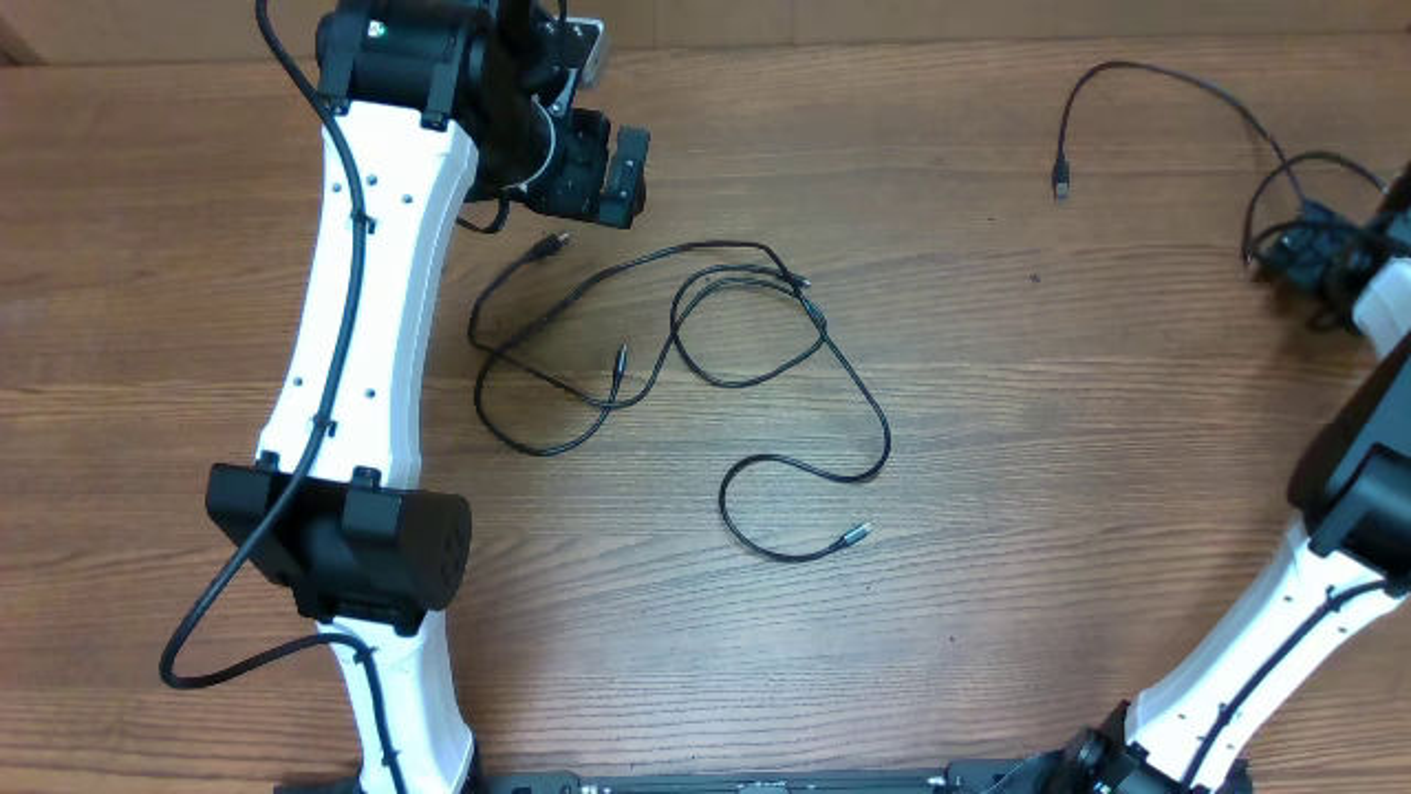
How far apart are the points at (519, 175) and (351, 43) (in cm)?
15.4
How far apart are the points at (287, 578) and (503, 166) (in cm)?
26.3
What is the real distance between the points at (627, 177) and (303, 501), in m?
0.287
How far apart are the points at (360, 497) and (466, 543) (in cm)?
11.5
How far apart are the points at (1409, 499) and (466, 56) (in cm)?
55.6
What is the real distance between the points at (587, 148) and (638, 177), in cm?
3.7
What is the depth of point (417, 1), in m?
0.486
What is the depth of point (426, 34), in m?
0.475
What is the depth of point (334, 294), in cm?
46.5
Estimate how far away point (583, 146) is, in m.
0.645
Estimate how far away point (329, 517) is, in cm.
51.4
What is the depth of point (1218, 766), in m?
0.654
